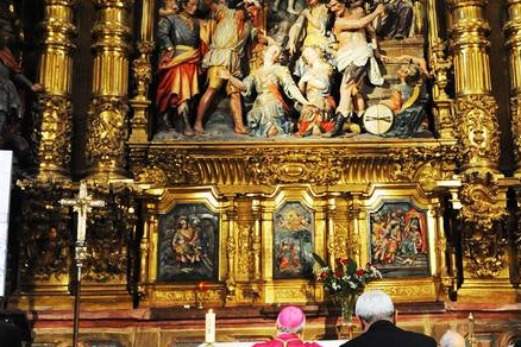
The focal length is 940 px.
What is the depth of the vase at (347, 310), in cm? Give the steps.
Edge pixels: (350, 295), (345, 327)
Real span ≈ 33.5 cm
Span in the image = √((350 − 345)² + (327 − 295)²) = 32 px
Depth = focal length × real span ÷ span in the image = 940 × 33.5 ÷ 32 = 984.1 cm
